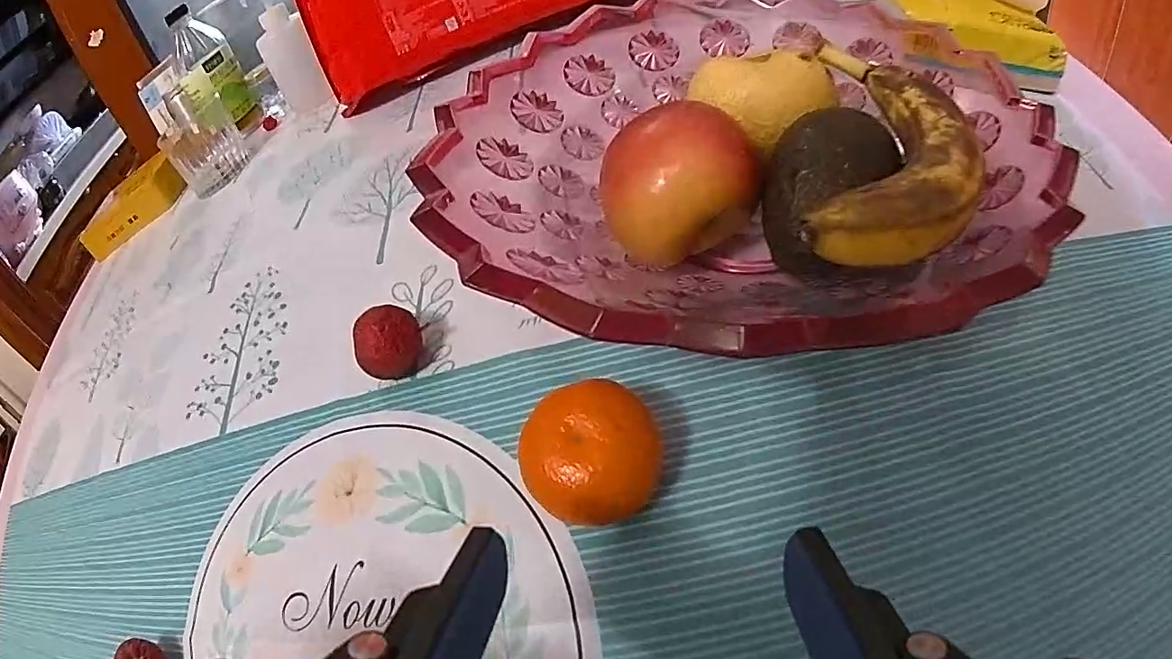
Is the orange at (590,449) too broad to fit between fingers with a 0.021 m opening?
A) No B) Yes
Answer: B
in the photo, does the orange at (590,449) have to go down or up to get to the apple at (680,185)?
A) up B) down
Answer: A
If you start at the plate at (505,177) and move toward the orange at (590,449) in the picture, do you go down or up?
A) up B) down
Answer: B
